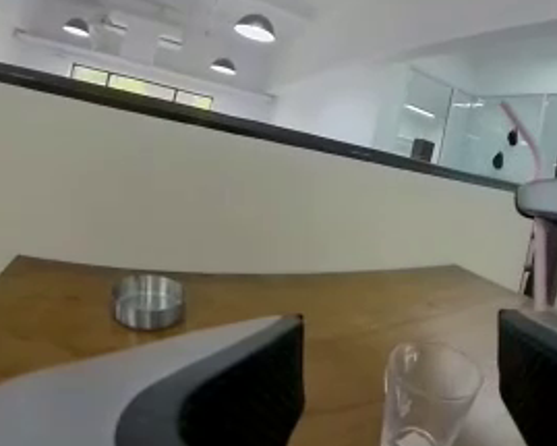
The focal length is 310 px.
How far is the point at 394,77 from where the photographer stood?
3.35m

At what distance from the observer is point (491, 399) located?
30.3cm

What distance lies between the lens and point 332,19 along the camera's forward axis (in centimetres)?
455.4

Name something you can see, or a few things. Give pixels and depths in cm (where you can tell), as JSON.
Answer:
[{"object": "cup", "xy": [429, 403], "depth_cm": 21.2}, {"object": "desk", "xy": [48, 301]}, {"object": "dish", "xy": [145, 301], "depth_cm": 46.3}]

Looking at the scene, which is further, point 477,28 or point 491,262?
point 477,28

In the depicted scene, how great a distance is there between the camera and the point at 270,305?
0.53 metres

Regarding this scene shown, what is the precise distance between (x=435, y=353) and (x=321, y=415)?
0.434ft

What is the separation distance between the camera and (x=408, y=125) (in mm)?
3918

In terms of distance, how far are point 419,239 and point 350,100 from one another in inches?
146.24

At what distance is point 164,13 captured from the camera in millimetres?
5073

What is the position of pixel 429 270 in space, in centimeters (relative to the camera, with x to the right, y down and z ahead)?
(38.6, 14.0, 76.8)

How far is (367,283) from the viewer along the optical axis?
0.67 meters

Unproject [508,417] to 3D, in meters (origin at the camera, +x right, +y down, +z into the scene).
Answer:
(0.230, 0.238, 0.269)

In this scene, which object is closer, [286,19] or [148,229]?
[148,229]

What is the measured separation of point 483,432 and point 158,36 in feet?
21.16

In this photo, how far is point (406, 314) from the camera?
530 mm

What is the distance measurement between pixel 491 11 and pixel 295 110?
13.658ft

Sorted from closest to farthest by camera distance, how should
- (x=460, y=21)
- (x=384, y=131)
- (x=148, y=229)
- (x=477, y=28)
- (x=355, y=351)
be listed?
(x=355, y=351) < (x=148, y=229) < (x=477, y=28) < (x=460, y=21) < (x=384, y=131)
